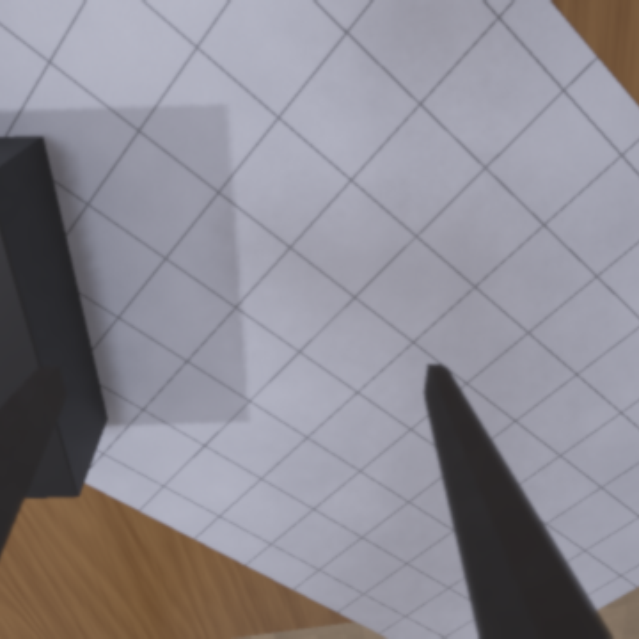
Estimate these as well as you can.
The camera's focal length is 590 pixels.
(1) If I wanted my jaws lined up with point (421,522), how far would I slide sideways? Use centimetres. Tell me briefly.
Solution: Probably 7.5 cm to the right.
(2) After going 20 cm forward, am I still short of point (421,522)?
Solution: no
